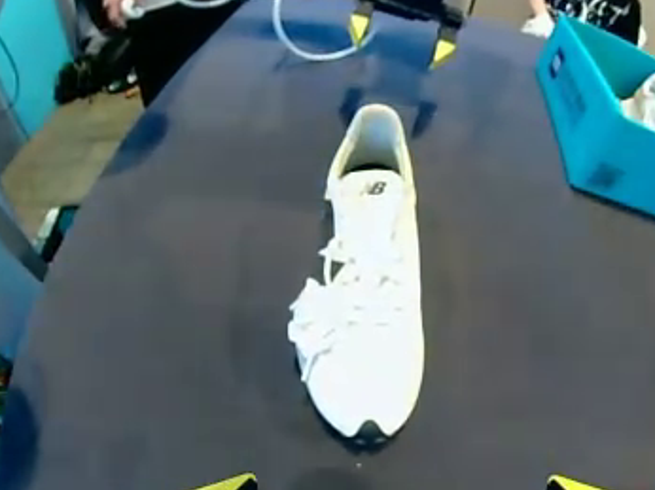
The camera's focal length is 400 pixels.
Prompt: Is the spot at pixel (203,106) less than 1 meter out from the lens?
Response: yes

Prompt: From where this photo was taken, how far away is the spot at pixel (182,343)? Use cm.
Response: It's 35.3 centimeters away.

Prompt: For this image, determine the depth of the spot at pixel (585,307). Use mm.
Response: 366 millimeters, roughly.

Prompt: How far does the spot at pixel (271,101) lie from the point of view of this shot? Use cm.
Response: 56.7 centimeters.

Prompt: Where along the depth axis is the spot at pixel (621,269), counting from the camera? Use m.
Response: 0.397 meters.

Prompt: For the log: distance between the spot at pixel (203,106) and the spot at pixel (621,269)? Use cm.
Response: ~62.4 centimeters

